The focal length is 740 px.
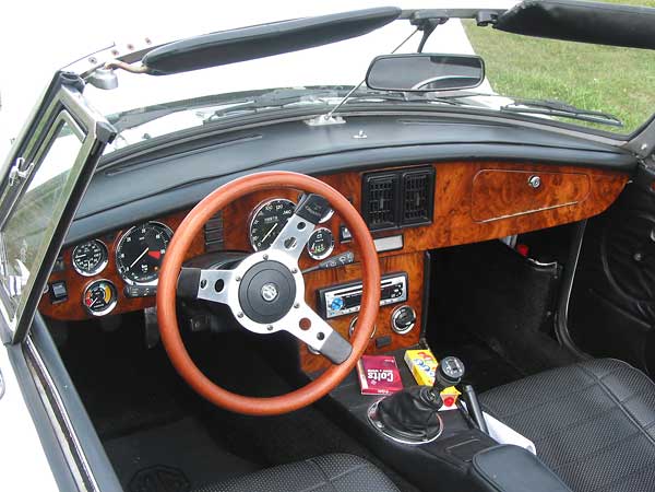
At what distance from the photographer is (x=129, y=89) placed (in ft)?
9.28

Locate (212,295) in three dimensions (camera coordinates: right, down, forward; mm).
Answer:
(-324, 140, 2090)

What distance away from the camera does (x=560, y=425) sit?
2.55 meters

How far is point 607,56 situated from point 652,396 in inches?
73.2

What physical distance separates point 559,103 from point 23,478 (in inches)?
101

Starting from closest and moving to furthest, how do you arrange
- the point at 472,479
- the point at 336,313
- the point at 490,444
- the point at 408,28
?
the point at 472,479 → the point at 490,444 → the point at 336,313 → the point at 408,28

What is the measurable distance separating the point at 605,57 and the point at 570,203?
4.08ft

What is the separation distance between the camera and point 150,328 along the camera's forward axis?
264 cm

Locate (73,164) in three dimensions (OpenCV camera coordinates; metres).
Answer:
(-0.47, -0.15, 1.39)

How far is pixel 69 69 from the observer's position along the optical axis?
1600mm

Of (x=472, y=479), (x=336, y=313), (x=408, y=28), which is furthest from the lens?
(x=408, y=28)

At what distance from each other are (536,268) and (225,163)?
1646 millimetres

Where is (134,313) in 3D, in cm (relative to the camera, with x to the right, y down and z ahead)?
(-84, 29, 326)

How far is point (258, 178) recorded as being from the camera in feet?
6.80

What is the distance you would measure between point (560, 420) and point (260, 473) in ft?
3.56

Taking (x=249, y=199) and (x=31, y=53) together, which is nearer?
(x=249, y=199)

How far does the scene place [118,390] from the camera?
134 inches

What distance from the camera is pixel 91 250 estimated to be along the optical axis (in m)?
2.28

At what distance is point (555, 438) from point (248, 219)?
1.26m

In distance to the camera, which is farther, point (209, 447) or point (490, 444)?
point (209, 447)

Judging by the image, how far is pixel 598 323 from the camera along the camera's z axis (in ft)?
10.7

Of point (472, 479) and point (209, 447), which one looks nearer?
point (472, 479)

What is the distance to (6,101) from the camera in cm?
282
